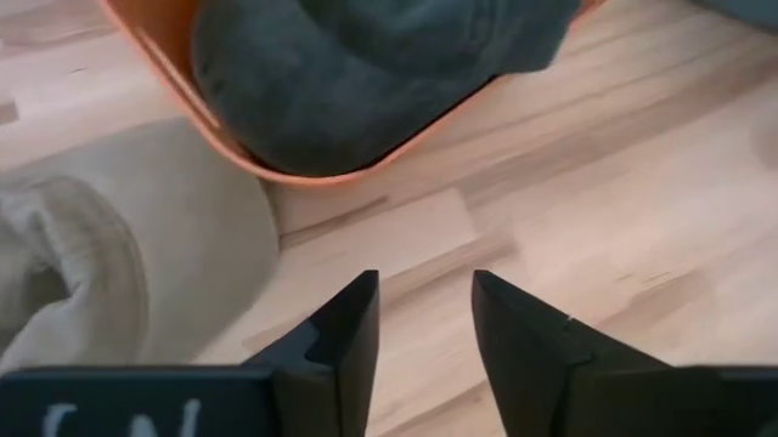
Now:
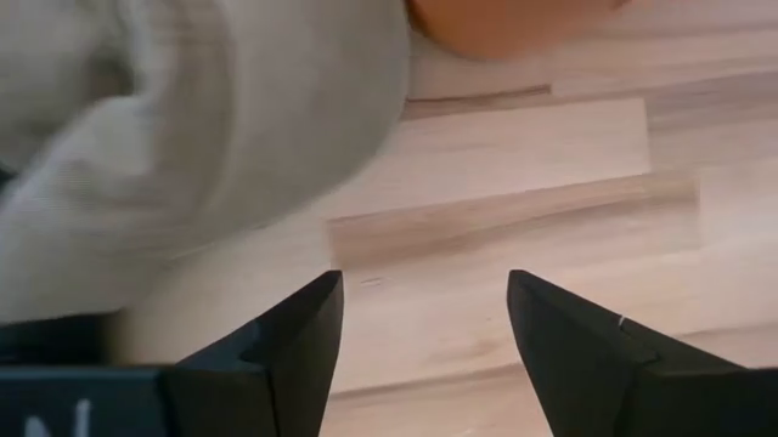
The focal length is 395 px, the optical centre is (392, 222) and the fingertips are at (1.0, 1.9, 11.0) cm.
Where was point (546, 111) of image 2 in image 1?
[389, 214]
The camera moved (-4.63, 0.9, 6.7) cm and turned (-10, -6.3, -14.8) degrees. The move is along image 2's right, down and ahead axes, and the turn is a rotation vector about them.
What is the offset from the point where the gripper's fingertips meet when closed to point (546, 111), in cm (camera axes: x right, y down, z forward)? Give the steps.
Match in image 1: (389, 214)
Lens distortion: small
Without the rotation = (389, 214) rotated by (10, 6.3, 14.8) degrees = (444, 150)
Parallax in x = 444 - 546 = -102 px
Pixels from centre = 444 - 392 = 52 px
Depth = (focal length · move right - pixels from centre · move ahead) / parallax = (395 · (-4.63) - 52 · 6.7) / (-102) = (-1828.85 - 348.4) / (-102) = -2177.25 / (-102) = 21.3 cm
Right of the camera = (x - centre x) · depth / focal length = (546 - 392) · 21.3 / 395 = 8.3 cm
Down from the camera = (y - centre y) · depth / focal length = (111 - 222) · 21.3 / 395 = -6.0 cm
From the fingertips = (right, down, depth) - fingertips = (8.3, -6.0, 21.3) - (1.0, 1.9, 11.0) = (7.3, -7.9, 10.3) cm
Between the fingers? no
